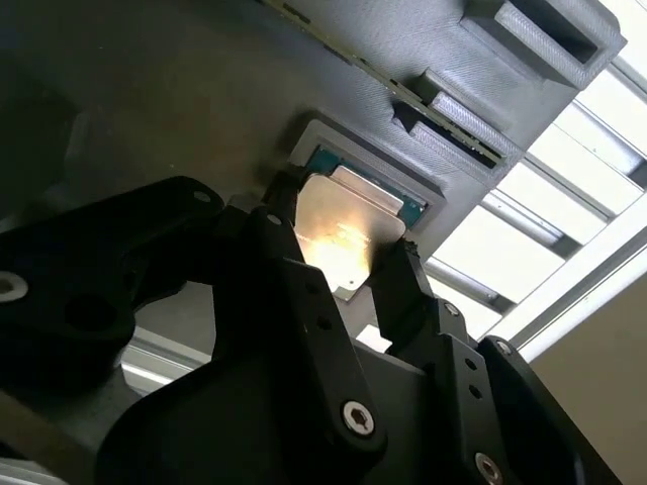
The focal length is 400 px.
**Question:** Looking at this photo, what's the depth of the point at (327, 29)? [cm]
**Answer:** The camera is 13 centimeters from the point at (327, 29).

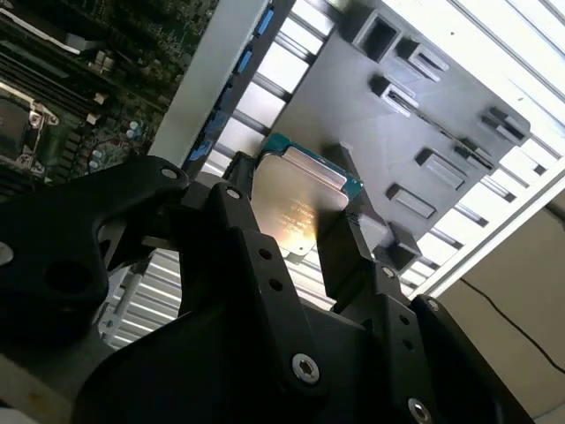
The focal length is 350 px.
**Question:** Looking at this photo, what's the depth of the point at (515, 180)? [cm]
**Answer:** The camera is 38 centimeters from the point at (515, 180).

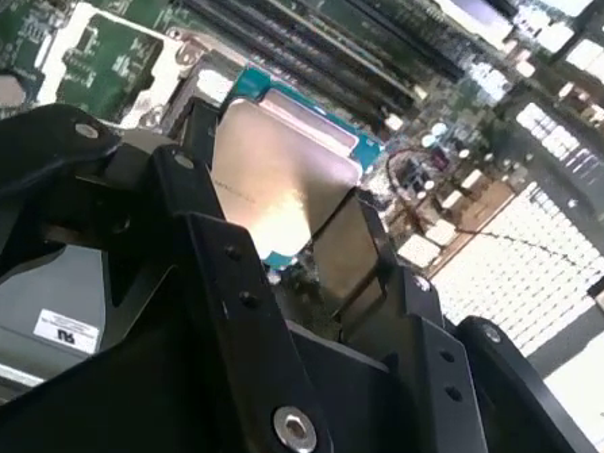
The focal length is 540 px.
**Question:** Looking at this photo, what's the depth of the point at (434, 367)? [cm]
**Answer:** The camera is 9 centimeters from the point at (434, 367).

